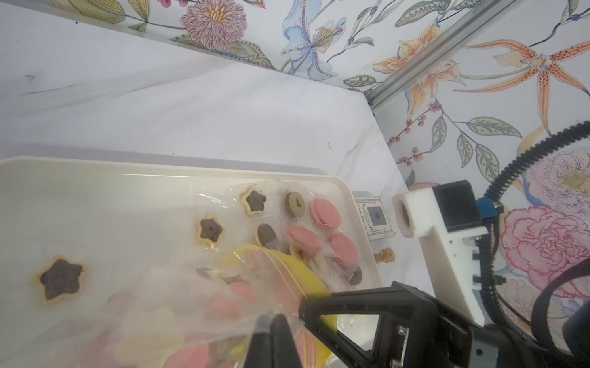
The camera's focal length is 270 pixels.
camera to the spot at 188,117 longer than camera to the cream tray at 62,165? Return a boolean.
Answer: true
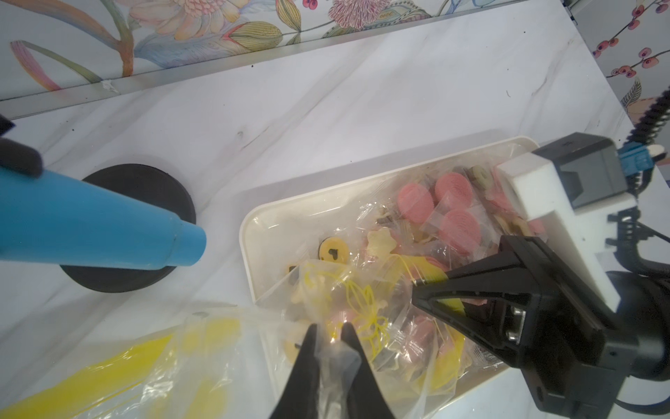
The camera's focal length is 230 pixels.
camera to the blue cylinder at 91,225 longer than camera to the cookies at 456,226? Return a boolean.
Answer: false
